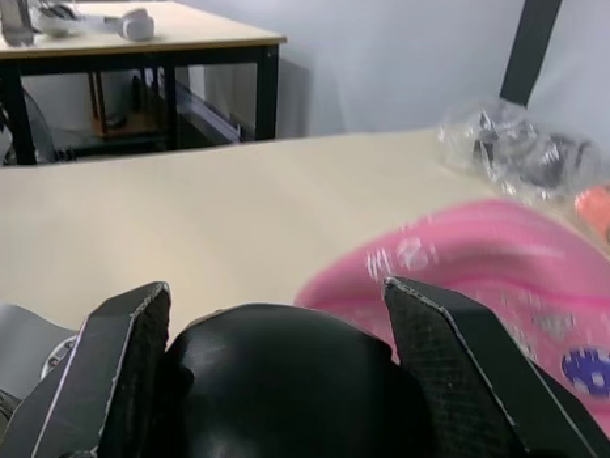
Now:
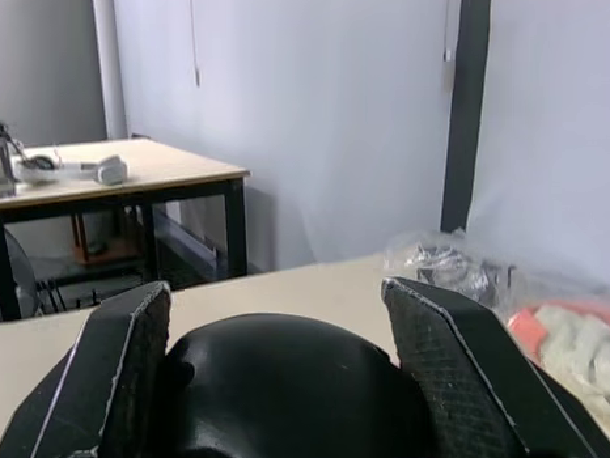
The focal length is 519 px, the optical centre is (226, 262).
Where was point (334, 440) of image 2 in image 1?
on the gripper
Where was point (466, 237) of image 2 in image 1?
[526, 117]
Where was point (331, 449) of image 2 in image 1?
on the gripper
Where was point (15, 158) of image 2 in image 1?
[32, 3]
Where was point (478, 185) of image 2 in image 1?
[551, 56]
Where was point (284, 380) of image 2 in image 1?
on the gripper
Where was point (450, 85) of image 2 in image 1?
out of view
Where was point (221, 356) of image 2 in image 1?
on the gripper
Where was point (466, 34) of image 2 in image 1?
out of view
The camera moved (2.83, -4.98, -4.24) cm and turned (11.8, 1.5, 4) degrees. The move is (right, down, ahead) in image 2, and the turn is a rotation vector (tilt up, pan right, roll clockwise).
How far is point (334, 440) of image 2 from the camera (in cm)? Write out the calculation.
Match in image 1: it moves with the camera, so can't triangulate
Depth: about 6.8 cm
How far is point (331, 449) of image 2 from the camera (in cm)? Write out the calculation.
Match in image 1: it moves with the camera, so can't triangulate
Depth: about 6.8 cm
